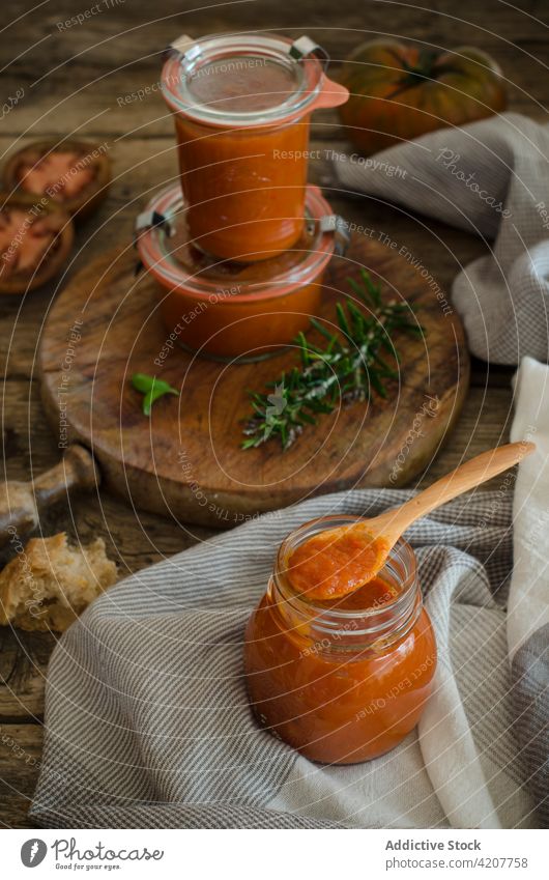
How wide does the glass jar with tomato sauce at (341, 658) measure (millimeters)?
about 81 mm

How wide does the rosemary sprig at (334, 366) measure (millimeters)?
about 50 mm

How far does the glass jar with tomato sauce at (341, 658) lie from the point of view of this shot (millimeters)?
about 660 mm

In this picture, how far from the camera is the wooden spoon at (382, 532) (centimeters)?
about 68.3 cm

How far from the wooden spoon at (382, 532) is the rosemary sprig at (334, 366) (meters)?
about 0.174 m

